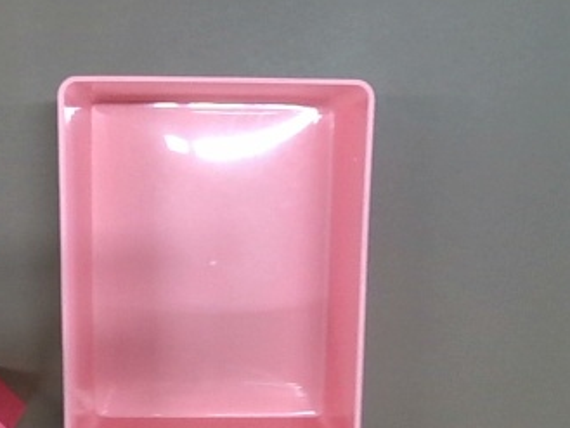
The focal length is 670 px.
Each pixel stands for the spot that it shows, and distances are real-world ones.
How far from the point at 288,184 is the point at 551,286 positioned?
270mm

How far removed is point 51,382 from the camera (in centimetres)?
60.9

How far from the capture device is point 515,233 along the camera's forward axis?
65.4 cm

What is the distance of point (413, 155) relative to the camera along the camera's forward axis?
633 millimetres

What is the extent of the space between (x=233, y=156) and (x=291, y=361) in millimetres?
201

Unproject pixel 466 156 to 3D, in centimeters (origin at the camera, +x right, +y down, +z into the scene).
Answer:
(16.4, -5.2, 64.0)

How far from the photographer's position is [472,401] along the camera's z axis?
666mm

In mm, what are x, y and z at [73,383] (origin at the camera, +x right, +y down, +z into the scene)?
(-175, 140, 532)

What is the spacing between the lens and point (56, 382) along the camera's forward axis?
610 millimetres

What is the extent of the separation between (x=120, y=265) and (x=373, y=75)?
11.32 inches

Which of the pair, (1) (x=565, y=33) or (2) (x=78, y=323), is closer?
(2) (x=78, y=323)

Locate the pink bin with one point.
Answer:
(366, 267)

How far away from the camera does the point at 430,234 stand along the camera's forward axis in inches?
25.30

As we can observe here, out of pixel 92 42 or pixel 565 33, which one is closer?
pixel 92 42

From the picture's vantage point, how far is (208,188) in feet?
1.997

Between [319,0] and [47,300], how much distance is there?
0.367 m

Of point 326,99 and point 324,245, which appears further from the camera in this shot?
point 324,245

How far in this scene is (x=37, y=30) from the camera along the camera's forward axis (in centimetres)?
57.6
